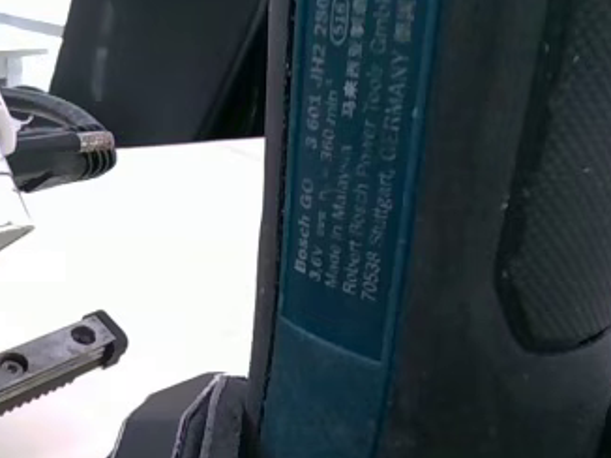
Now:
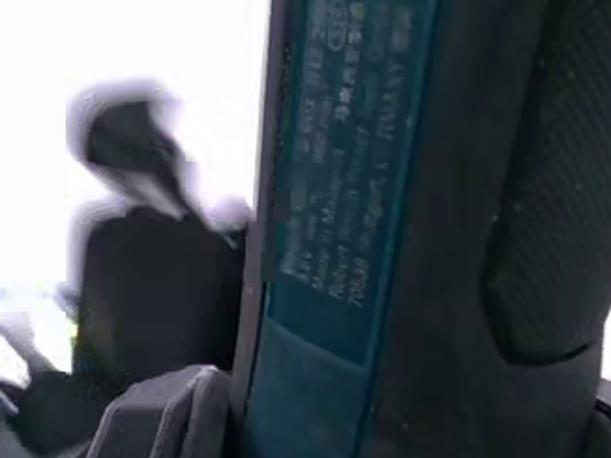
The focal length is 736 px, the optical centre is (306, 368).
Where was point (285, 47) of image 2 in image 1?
on the gripper
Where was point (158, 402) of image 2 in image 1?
on the gripper
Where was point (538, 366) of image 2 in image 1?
on the gripper
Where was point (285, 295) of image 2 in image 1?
on the gripper
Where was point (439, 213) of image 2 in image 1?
on the gripper
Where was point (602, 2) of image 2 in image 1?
on the gripper
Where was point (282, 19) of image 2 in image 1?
on the gripper
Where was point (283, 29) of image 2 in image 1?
on the gripper
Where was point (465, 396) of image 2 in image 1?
on the gripper
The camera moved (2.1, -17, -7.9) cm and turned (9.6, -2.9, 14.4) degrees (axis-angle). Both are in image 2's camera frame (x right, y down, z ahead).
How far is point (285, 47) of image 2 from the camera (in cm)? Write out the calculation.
In image 1: it moves with the camera, so can't triangulate
Depth by eye ≈ 6.0 cm
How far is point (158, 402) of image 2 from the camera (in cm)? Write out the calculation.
In image 1: it moves with the camera, so can't triangulate
Depth by eye ≈ 7.9 cm
